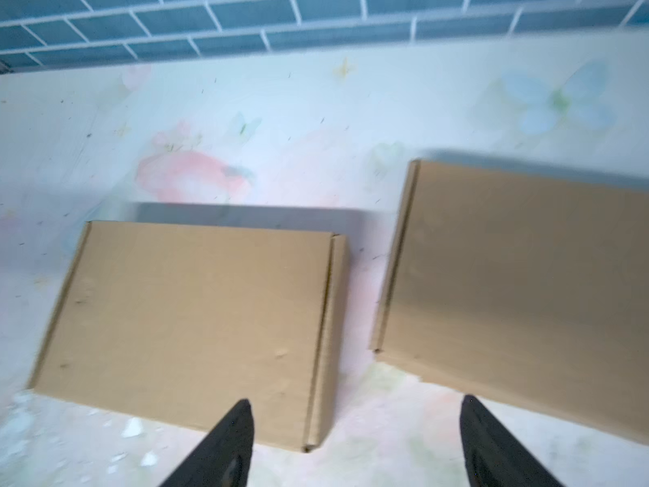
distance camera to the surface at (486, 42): 31.8 centimetres
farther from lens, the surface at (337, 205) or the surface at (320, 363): the surface at (337, 205)
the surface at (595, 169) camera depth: 24.4 centimetres
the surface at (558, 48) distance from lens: 29.1 centimetres
